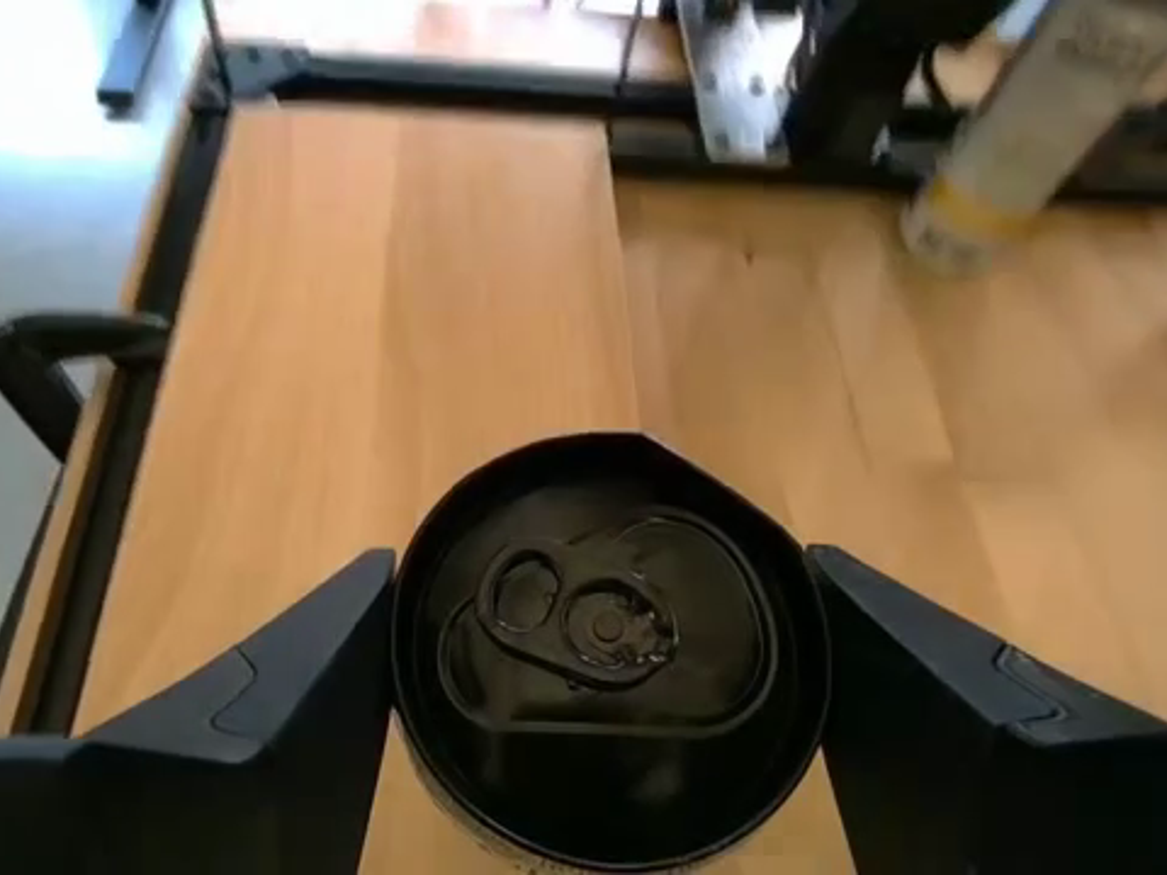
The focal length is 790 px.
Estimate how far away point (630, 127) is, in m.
0.478
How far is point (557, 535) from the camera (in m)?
0.100
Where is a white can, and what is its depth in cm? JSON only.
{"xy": [1100, 44], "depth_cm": 34.3}
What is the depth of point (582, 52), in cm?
51.1
